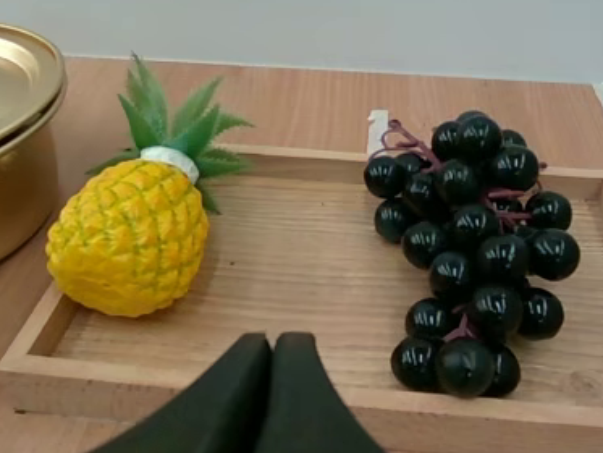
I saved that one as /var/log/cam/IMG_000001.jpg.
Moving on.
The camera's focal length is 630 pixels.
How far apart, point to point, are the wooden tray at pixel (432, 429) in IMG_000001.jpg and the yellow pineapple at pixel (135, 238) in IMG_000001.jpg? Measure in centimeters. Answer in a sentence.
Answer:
The Euclidean distance from the wooden tray at pixel (432, 429) in IMG_000001.jpg to the yellow pineapple at pixel (135, 238) in IMG_000001.jpg measures 12.9 cm.
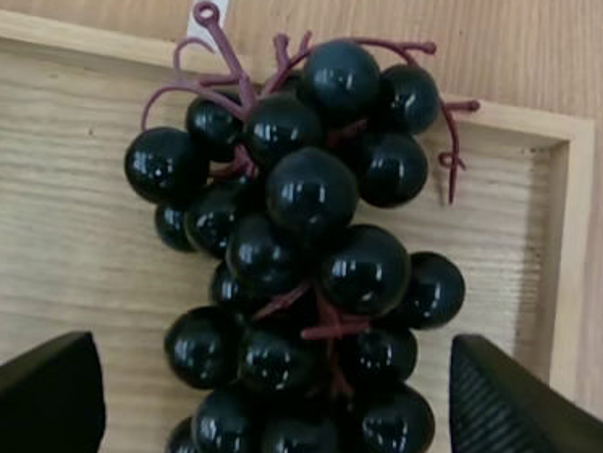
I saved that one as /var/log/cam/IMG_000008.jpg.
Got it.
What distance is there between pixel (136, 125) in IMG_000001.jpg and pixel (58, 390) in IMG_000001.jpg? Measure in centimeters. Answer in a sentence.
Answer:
The estimated distance from pixel (58, 390) in IMG_000001.jpg to pixel (136, 125) in IMG_000001.jpg is 12.2 cm.
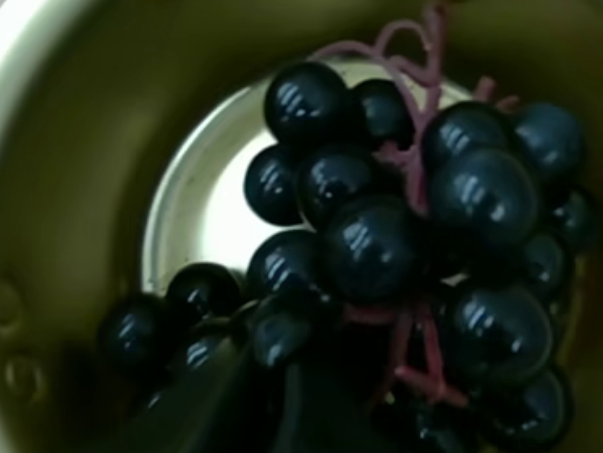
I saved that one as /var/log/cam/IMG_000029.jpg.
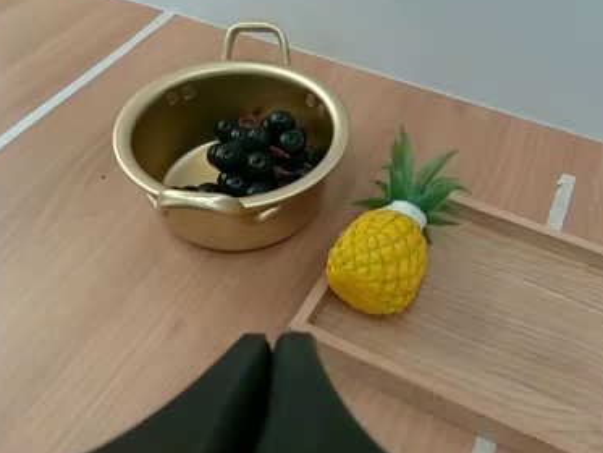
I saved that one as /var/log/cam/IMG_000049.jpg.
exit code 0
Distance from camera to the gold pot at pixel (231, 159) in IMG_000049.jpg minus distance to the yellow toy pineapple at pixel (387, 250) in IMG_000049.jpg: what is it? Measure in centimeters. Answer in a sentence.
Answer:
Seen from the camera, the gold pot at pixel (231, 159) in IMG_000049.jpg lies further off than the yellow toy pineapple at pixel (387, 250) in IMG_000049.jpg by about 6.5 cm.
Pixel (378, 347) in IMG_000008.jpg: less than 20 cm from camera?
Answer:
yes
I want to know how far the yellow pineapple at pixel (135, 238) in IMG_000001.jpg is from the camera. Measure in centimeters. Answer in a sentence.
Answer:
From where the picture was taken, the yellow pineapple at pixel (135, 238) in IMG_000001.jpg is about 24.0 cm away.
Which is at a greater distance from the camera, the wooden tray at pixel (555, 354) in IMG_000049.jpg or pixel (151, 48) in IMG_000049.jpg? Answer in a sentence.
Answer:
Of the wooden tray at pixel (555, 354) in IMG_000049.jpg and pixel (151, 48) in IMG_000049.jpg, the camera is farther from pixel (151, 48) in IMG_000049.jpg.
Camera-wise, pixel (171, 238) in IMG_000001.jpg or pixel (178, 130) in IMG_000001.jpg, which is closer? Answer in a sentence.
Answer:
For pixel (171, 238) in IMG_000001.jpg versus pixel (178, 130) in IMG_000001.jpg, closer to the camera is pixel (171, 238) in IMG_000001.jpg.
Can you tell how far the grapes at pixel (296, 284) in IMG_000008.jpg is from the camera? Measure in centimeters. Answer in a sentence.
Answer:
The depth of the grapes at pixel (296, 284) in IMG_000008.jpg is 15.0 cm.
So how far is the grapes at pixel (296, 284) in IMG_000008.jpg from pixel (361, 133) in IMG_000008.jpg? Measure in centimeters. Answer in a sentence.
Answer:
The Euclidean distance from the grapes at pixel (296, 284) in IMG_000008.jpg to pixel (361, 133) in IMG_000008.jpg measures 4.3 cm.
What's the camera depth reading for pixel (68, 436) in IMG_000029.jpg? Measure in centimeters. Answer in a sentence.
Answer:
Pixel (68, 436) in IMG_000029.jpg appears at a camera distance of 13.9 cm.
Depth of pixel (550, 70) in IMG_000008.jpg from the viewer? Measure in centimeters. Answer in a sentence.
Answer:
The camera depth at pixel (550, 70) in IMG_000008.jpg is 21.4 cm.
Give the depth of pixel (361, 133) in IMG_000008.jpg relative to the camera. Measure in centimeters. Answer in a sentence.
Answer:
Looking through the camera, pixel (361, 133) in IMG_000008.jpg is about 16.3 cm away.
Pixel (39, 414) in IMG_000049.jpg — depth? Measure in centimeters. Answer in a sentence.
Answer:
Judging by eye, pixel (39, 414) in IMG_000049.jpg is 38.2 cm from the camera.
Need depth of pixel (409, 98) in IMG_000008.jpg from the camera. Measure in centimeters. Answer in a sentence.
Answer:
From the lens, pixel (409, 98) in IMG_000008.jpg is about 16.2 cm away.
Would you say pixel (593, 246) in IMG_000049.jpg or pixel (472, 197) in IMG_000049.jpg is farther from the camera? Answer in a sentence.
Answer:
Depth comparison of pixel (593, 246) in IMG_000049.jpg and pixel (472, 197) in IMG_000049.jpg: the farther is pixel (472, 197) in IMG_000049.jpg.
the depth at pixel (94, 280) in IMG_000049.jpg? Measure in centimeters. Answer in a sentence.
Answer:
The camera sees pixel (94, 280) in IMG_000049.jpg at a depth of 44.6 cm.
